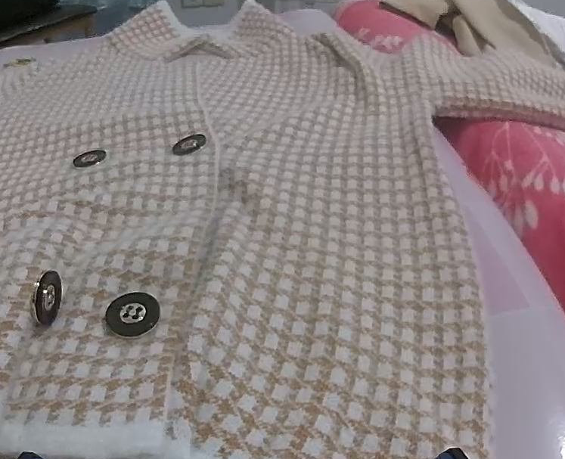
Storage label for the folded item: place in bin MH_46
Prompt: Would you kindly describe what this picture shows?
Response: A beige and white checked knit garment with dark round buttons is spread out on a pale, glossy surface, with pink patterned fabric beside it.

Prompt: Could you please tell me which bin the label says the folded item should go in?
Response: Bin MH_46

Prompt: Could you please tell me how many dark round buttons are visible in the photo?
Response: There are four dark round buttons visible.

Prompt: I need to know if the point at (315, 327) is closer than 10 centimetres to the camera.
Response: no

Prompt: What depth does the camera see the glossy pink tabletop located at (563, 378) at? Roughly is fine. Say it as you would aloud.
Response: twenty-three centimetres

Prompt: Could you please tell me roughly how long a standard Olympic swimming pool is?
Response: About 50 metres

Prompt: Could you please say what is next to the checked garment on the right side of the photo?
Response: Pink fabric with a white pattern

